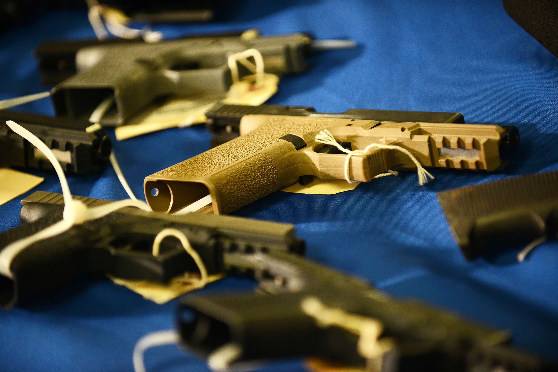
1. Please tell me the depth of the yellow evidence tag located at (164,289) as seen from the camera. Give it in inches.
14.1 inches
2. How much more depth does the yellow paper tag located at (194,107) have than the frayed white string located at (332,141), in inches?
4.9 inches
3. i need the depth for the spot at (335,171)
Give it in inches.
16.4 inches
